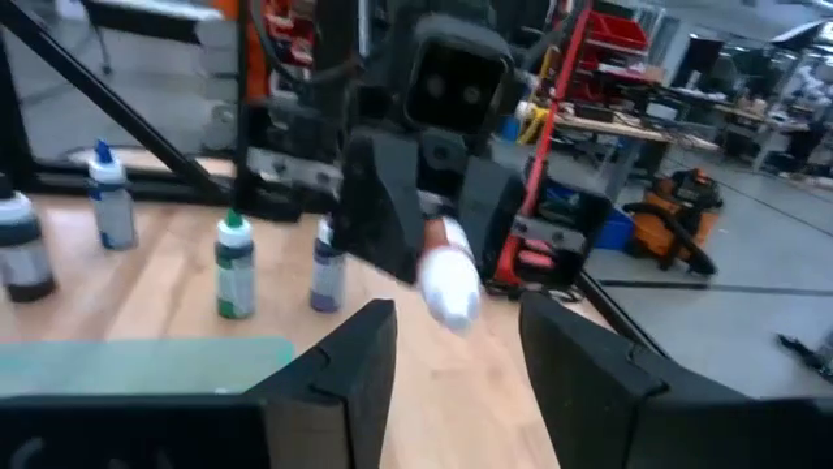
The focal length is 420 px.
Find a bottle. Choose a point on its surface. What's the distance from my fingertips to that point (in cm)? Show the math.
Where the fingertips would meet: at (459, 308), depth ≈ 10.9 cm
Bottle: at (236, 246), depth ≈ 36.1 cm
Ahead = object depth - fingertip depth = 36.1 - 10.9 = 25.2 cm
Right of the fingertips ≈ -16.8 cm
Down from the fingertips ≈ -1.0 cm
Total distance = sqrt(ahead^2 + right^2 + down^2) = sqrt(25.2^2 + (-16.8)^2 + (-1.0)^2) = 30.3 cm
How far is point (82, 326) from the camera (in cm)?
35.5
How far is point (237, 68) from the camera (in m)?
2.227
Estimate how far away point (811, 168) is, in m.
4.659
